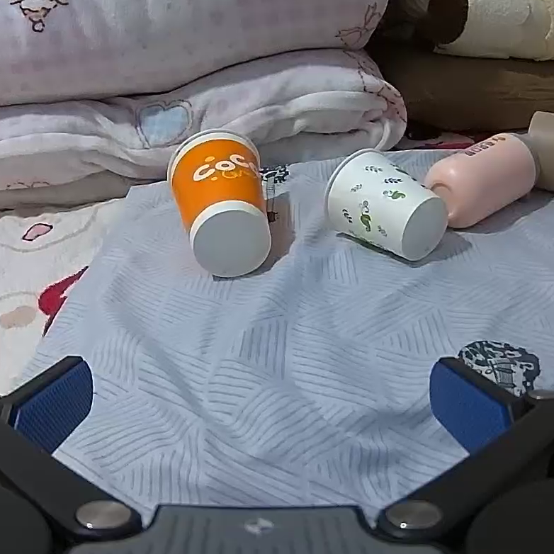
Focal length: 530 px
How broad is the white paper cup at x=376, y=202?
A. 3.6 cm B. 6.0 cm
B
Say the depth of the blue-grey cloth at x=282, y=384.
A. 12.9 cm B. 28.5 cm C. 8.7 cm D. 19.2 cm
B
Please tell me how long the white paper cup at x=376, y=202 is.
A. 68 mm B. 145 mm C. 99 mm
C
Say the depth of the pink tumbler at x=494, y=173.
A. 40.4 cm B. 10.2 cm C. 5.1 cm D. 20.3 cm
A
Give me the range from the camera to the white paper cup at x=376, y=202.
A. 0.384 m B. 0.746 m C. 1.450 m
A
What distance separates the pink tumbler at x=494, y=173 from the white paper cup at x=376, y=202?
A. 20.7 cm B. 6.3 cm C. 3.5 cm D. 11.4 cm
D
